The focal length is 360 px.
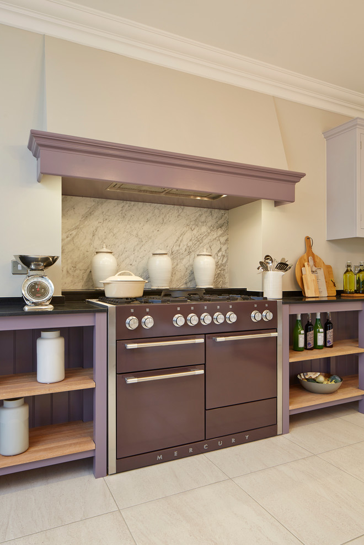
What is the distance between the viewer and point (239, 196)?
2643mm

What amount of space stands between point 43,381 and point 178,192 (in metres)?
1.58

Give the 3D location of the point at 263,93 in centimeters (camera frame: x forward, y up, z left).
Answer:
(305, 153, -70)

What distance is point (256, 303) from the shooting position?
2381 millimetres

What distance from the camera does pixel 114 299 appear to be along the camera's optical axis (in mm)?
2240

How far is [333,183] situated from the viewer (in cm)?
329

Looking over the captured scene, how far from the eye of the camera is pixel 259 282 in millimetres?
2887

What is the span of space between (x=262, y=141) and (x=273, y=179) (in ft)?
1.29

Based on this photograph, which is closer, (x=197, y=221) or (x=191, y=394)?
(x=191, y=394)

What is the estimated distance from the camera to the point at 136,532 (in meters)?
1.51

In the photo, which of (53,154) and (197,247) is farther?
(197,247)

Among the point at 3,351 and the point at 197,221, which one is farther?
the point at 197,221

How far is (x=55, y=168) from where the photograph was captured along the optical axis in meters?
2.03

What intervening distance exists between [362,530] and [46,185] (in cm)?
243

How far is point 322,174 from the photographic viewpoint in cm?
333

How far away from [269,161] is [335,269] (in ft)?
4.12

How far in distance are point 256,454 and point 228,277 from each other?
1.51m

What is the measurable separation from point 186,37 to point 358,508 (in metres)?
3.08

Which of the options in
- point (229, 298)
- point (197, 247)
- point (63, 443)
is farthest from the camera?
point (197, 247)

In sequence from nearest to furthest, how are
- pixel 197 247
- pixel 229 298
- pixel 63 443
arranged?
pixel 63 443 < pixel 229 298 < pixel 197 247

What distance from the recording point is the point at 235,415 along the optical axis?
7.52 ft

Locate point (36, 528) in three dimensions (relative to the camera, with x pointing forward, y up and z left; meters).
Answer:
(1.53, -1.10, 0.62)

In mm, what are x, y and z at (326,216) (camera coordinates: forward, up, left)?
(3340, 523, -1352)
